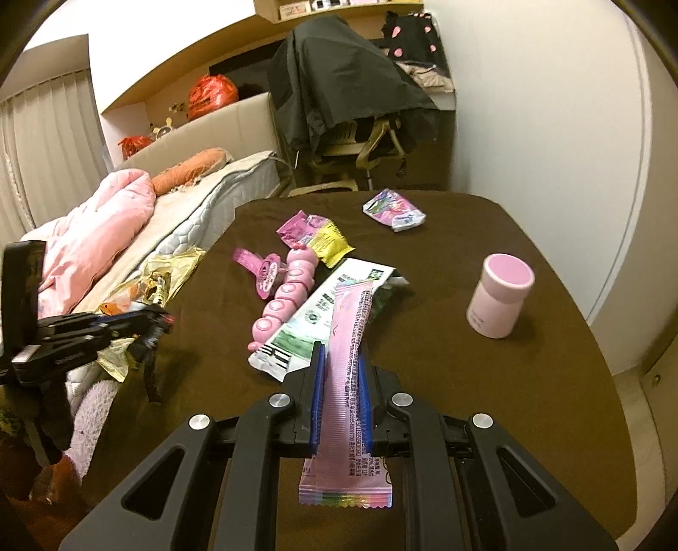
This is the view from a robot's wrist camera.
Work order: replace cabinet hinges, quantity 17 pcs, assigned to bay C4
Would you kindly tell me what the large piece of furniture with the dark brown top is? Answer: A table
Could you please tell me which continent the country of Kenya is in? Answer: Kenya is in Africa.
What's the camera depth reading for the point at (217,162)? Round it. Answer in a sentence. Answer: The point at (217,162) sits about 44 in away.
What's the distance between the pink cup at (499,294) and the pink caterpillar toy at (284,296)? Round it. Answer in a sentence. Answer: They're about 8 in apart.
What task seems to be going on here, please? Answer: Picking up a packet with a gripper
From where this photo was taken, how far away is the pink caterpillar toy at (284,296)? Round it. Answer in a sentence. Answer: The depth is 10 in.
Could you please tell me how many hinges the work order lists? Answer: 17 pcs
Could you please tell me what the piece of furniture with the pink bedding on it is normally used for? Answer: It is normally used for sleeping or resting.
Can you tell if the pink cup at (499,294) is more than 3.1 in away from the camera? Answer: yes
